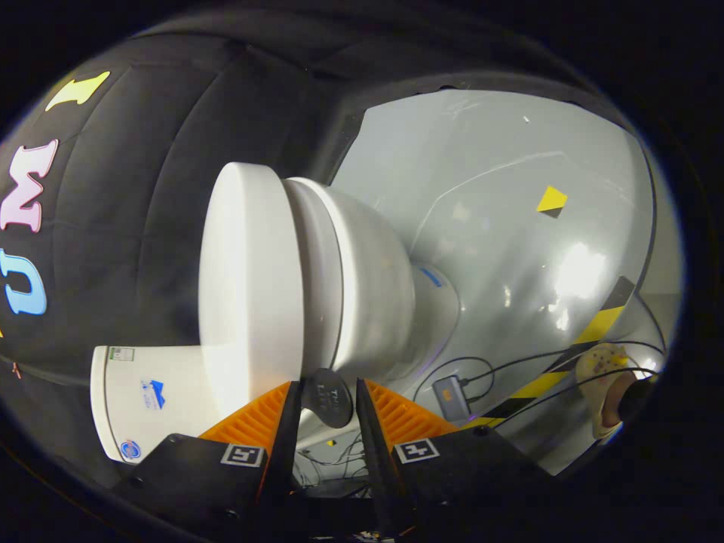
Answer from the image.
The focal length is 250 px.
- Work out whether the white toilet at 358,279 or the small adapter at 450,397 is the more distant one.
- The small adapter.
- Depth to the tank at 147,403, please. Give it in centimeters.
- Approx. 24.8 cm.
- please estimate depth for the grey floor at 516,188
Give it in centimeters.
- Approx. 35.1 cm.
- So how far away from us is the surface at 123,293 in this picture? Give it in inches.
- Approx. 21.1 in.
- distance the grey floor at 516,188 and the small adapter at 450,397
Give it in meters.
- Approx. 0.432 m.
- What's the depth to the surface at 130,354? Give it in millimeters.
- Approx. 315 mm.
